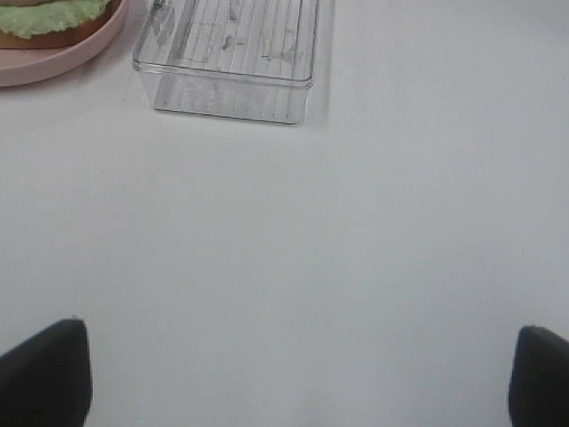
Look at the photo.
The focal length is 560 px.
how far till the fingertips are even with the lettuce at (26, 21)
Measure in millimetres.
The lettuce at (26, 21) is 378 mm ahead.
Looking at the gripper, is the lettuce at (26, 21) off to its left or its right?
Left, I think.
